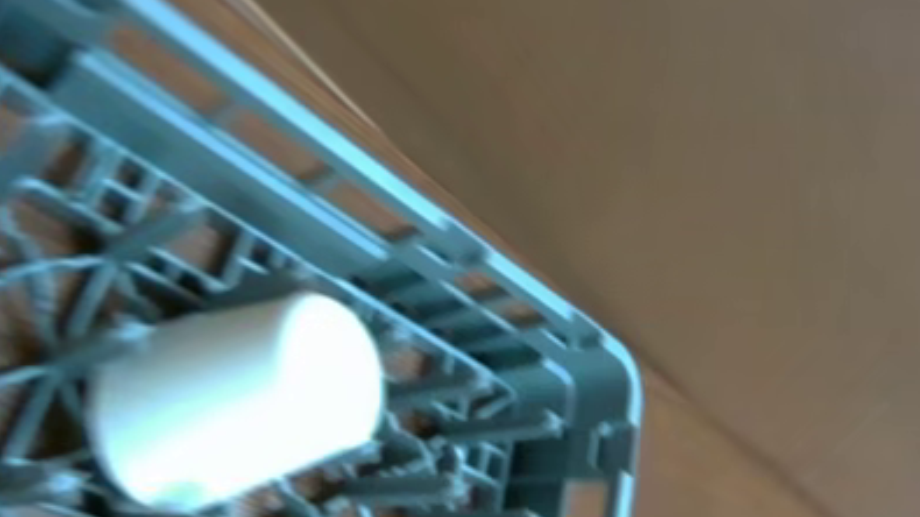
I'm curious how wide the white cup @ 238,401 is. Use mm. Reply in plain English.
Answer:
The white cup @ 238,401 is roughly 68 mm across.
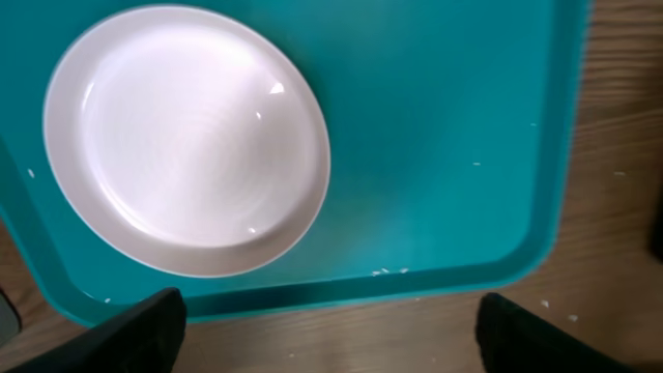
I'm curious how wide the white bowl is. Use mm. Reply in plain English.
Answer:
The white bowl is roughly 193 mm across.
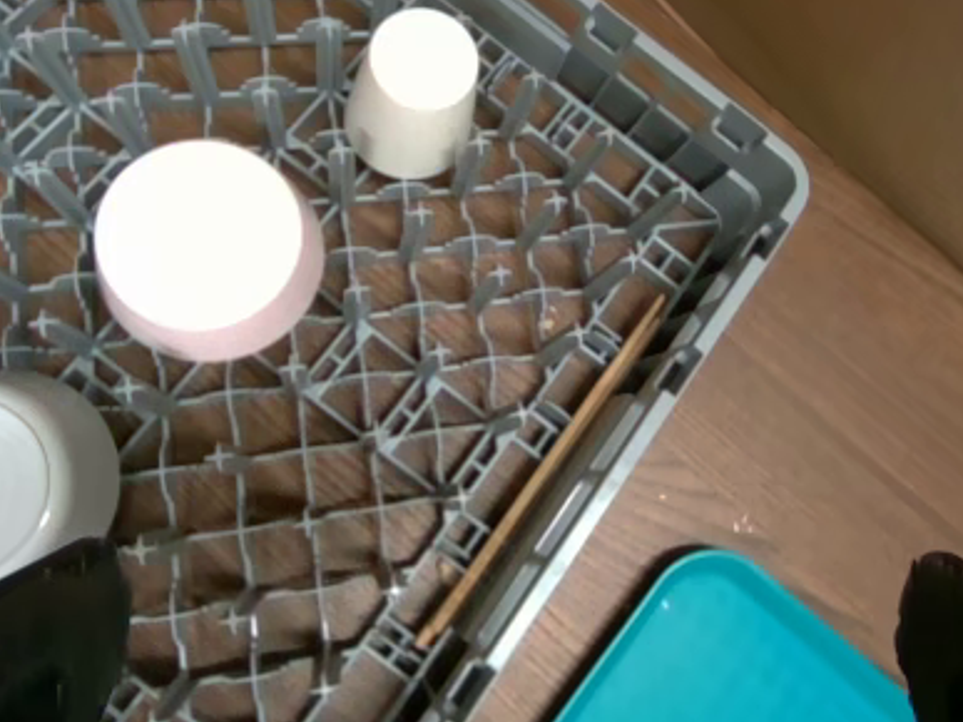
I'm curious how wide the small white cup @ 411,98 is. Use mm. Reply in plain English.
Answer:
The small white cup @ 411,98 is roughly 63 mm across.
